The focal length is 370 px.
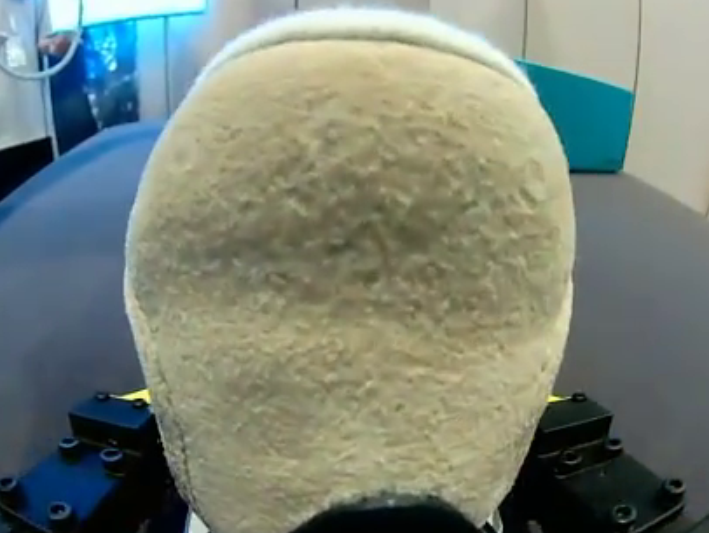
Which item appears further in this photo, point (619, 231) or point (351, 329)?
point (619, 231)

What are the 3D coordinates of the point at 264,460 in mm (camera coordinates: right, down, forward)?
(-13, 28, 47)

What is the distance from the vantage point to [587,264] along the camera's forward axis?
0.232m

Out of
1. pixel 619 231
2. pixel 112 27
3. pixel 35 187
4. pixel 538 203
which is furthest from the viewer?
pixel 112 27

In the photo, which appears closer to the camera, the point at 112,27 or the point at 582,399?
the point at 582,399

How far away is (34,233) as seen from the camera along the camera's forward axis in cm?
24.5

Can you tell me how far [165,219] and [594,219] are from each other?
373 millimetres

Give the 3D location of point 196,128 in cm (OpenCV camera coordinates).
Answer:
(-2.1, -1.8, 4.3)

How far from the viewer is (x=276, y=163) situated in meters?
0.041

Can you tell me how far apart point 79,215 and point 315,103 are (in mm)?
351

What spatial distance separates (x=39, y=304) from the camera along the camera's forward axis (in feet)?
0.547

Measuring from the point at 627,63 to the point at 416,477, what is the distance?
268.1 cm

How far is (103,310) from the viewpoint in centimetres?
17.2

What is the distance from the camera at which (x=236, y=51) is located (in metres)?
0.043

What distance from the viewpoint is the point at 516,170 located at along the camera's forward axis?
4.3 cm

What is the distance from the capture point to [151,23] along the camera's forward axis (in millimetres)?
1415

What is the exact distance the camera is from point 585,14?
1556mm

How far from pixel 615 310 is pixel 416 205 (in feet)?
0.708

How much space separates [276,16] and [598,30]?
196.0 centimetres

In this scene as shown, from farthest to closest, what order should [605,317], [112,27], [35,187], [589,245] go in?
[112,27] → [35,187] → [589,245] → [605,317]

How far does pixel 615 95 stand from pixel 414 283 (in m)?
0.585

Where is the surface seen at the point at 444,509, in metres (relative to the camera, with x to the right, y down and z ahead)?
(0.014, 0.038, 0.047)

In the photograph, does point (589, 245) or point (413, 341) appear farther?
point (589, 245)
